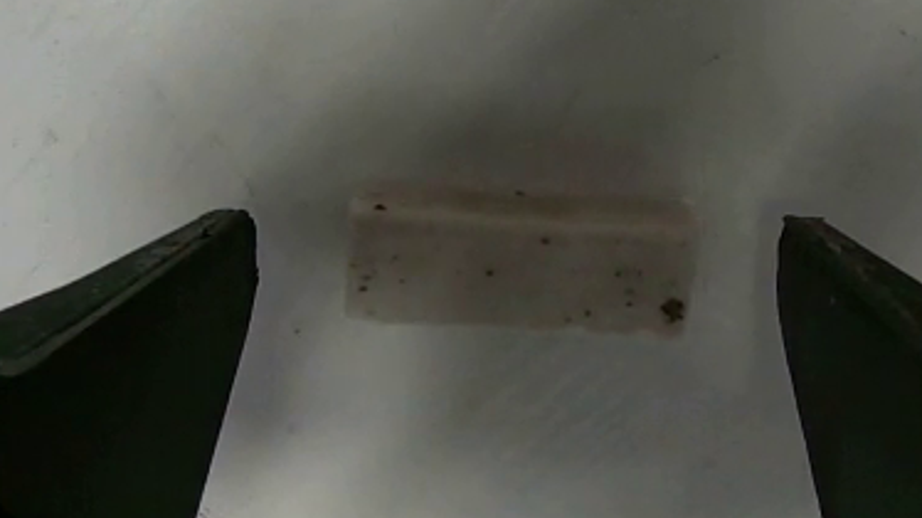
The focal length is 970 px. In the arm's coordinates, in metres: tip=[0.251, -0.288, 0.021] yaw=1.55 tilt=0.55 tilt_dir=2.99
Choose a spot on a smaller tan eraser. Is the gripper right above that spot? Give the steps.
Smaller tan eraser: pixel (442, 255)
Where the gripper would land: (511, 236)
Gap right in the picture: about -0.010 m
Gap up in the picture: about -0.002 m
Picture right, in the arm's axes = (cos(yaw), sin(yaw)) = (cos(1.55), sin(1.55)) = (0.021, 1.000)
Picture up, in the arm's axes = (-sin(yaw), cos(yaw)) = (-1.000, 0.021)
Move = gap right * picture right + gap up * picture up = -0.010 * (0.021, 1.000) + (-0.002) * (-1.000, 0.021) = (0.002, -0.010) m
New position = tip + move = (0.251, -0.288) + (0.002, -0.010) = (0.253, -0.298) m
Distance to move = sqrt(0.002^2 + (-0.010)^2) = 0.010 m
Lined up (within 0.02 m)? 0.010 < 0.02, so yes
